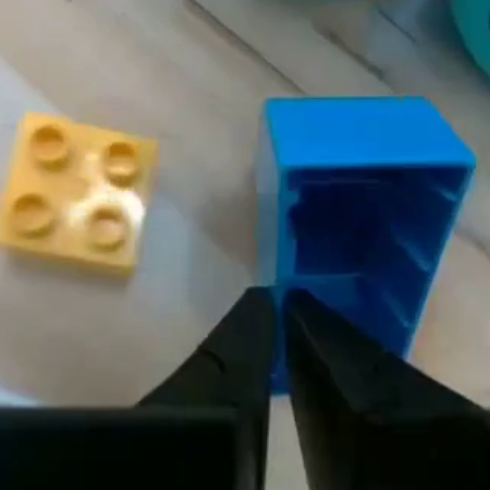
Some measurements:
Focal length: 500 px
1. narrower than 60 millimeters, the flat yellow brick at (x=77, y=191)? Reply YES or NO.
YES
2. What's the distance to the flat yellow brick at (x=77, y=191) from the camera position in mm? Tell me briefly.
The depth of the flat yellow brick at (x=77, y=191) is 111 millimeters.
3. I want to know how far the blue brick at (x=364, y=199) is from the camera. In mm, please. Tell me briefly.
The range from the camera to the blue brick at (x=364, y=199) is 125 millimeters.
